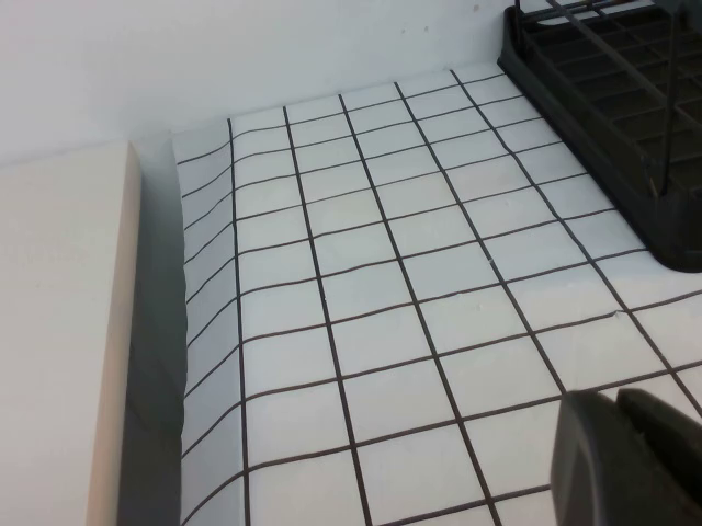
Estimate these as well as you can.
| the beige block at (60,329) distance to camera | 37.3cm |
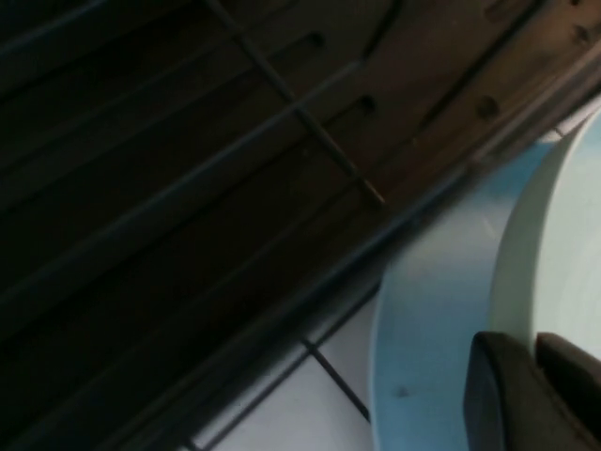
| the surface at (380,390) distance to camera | 20.5cm |
